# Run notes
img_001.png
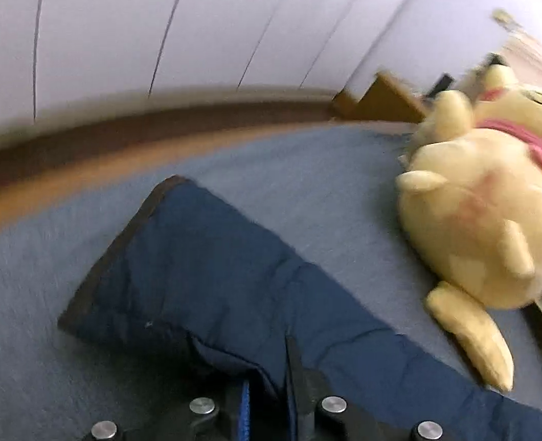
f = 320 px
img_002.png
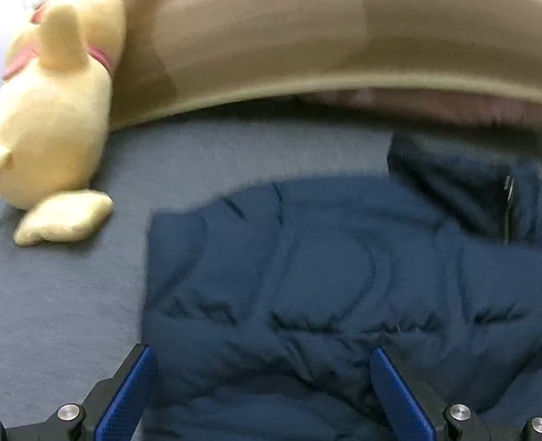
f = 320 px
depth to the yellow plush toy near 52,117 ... 243 mm
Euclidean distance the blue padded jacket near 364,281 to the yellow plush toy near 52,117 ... 309 mm
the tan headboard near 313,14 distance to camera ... 310 mm
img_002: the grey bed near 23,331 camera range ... 187 mm
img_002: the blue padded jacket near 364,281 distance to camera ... 150 mm
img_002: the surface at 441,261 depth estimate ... 159 mm
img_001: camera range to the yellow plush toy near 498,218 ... 211 mm
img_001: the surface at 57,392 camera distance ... 107 mm
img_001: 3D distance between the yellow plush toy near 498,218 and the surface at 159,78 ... 1025 mm
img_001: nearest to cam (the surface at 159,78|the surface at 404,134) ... the surface at 404,134
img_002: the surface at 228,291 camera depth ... 152 mm
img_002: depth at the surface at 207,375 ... 125 mm
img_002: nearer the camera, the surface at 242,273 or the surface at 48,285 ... the surface at 242,273
